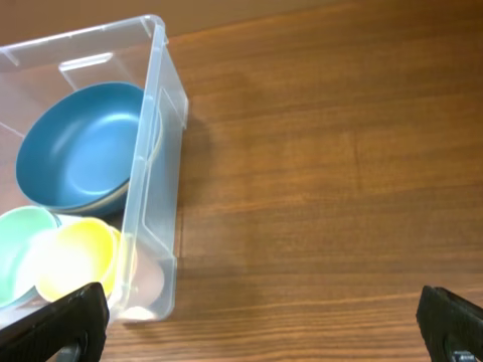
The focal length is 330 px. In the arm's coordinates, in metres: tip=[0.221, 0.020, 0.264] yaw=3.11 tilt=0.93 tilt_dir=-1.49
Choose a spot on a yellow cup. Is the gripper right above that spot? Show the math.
Yellow cup: at (77, 256)
Going straight down, the gripper lands at: (311, 340)
Gap right in the picture ≈ -0.197 m
Gap up in the picture ≈ 0.061 m
Picture right, in the arm's axes = (cos(yaw), sin(yaw)) = (cos(3.11), sin(3.11)) = (-1.000, 0.032)
Picture up, in the arm's axes = (-sin(yaw), cos(yaw)) = (-0.032, -1.000)
Move = gap right × picture right + gap up × picture up = -0.197 × (-1.000, 0.032) + 0.061 × (-0.032, -1.000) = (0.195, -0.067) m
Target = tip + move = (0.221, 0.020) + (0.195, -0.067) = (0.416, -0.047) m
Length of the move = √(0.195² + (-0.067)²) = 0.206 m
Lined up (within 0.02 m)? 0.206 ≥ 0.02, so no
